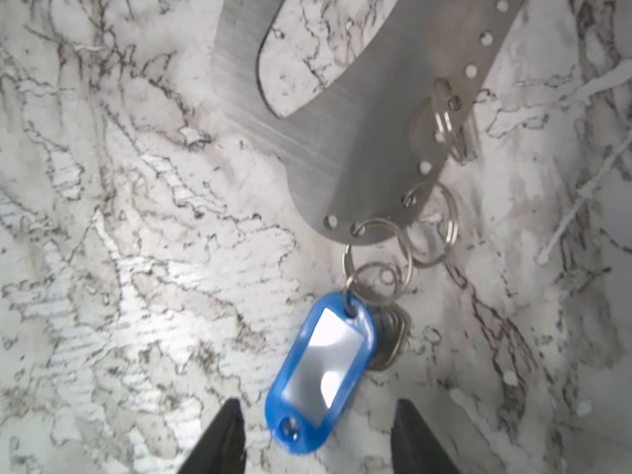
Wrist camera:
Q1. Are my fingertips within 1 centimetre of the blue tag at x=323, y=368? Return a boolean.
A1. False

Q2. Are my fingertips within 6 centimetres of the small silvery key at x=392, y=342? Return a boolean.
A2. True

